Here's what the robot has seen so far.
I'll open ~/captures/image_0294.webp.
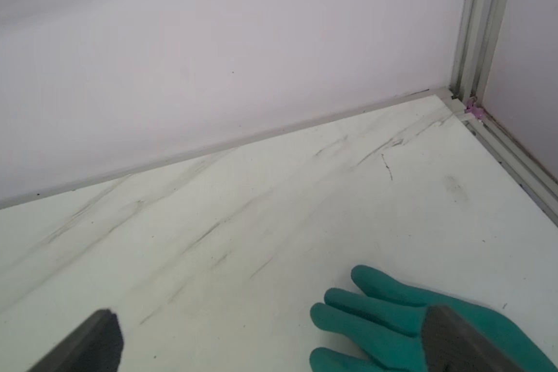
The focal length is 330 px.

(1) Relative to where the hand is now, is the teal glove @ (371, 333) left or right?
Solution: right
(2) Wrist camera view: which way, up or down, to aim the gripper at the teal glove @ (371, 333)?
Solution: down
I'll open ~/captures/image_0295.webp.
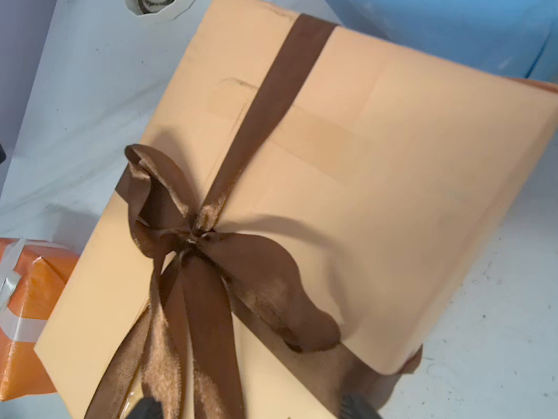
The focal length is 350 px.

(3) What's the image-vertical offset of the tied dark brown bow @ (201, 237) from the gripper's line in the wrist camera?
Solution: 8 millimeters up
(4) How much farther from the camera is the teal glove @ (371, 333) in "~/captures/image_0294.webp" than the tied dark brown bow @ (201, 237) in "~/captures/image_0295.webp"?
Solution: 70 millimeters
